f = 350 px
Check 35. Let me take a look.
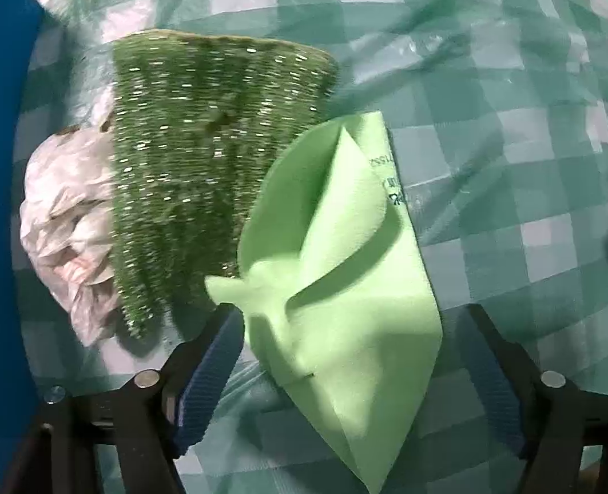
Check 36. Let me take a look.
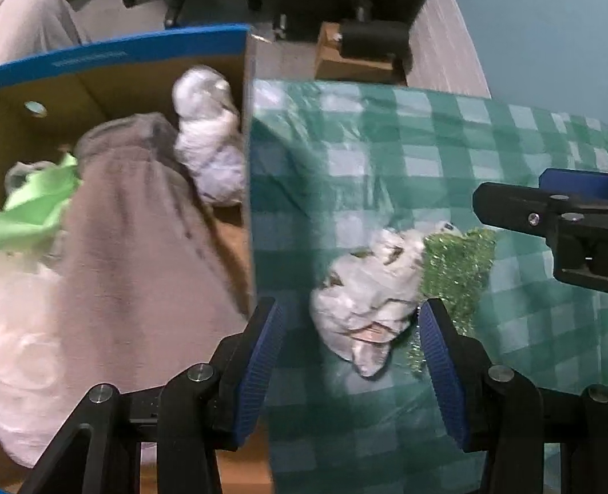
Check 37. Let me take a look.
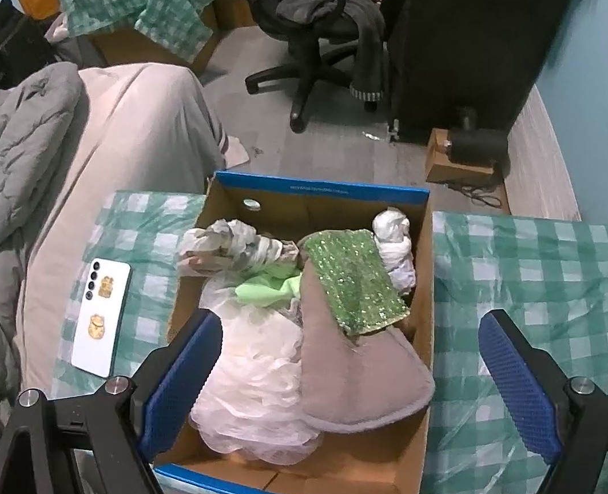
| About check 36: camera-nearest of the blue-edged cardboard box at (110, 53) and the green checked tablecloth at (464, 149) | the blue-edged cardboard box |
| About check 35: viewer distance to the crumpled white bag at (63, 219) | 10 cm |
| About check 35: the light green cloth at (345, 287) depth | 13 cm |
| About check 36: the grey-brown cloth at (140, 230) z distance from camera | 18 cm |
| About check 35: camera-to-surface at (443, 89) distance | 14 cm |
